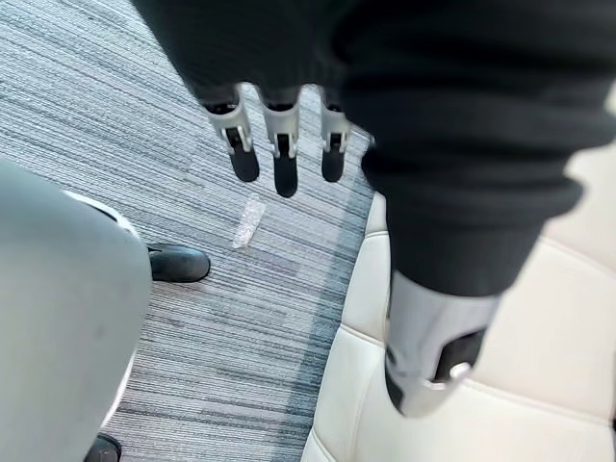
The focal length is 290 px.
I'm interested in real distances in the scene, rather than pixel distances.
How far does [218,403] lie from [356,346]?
0.980 ft

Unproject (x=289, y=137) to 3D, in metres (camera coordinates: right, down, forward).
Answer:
(-0.015, -0.056, 0.162)

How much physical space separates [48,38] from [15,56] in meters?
0.062

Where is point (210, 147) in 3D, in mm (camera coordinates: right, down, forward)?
(-215, -182, 590)

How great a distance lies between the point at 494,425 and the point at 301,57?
15.45 inches

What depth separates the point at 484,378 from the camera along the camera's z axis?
32.7 centimetres

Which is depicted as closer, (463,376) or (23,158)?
(463,376)

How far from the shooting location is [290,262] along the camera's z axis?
638 millimetres

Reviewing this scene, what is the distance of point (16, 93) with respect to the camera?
481mm

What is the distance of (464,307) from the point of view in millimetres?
68

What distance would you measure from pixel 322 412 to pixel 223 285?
12.18 inches

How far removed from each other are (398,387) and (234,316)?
1.793 ft

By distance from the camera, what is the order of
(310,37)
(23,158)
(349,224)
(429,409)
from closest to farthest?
(310,37), (429,409), (23,158), (349,224)

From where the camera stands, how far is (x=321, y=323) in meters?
0.660

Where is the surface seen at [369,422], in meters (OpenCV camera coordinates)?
(0.074, 0.263, 0.417)

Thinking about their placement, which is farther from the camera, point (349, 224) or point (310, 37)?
point (349, 224)

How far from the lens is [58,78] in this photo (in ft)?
1.658

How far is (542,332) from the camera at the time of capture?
32.7 centimetres

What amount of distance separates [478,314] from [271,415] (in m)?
0.657

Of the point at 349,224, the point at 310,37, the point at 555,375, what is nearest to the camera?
the point at 310,37

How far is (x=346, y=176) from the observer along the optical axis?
0.707m

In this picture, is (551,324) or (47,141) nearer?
(551,324)

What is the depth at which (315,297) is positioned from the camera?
25.84 inches
